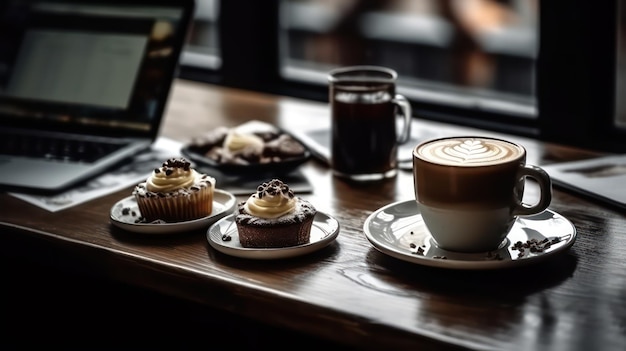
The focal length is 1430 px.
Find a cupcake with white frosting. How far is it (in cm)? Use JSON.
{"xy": [175, 193], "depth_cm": 122.8}
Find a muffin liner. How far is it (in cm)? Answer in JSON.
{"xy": [176, 205], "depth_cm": 123.0}
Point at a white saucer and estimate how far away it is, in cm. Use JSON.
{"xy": [423, 250], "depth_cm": 114.7}
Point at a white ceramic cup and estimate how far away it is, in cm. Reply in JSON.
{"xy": [474, 190], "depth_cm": 110.7}
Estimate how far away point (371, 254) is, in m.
1.17
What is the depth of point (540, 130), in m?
1.64
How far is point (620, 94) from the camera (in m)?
1.59
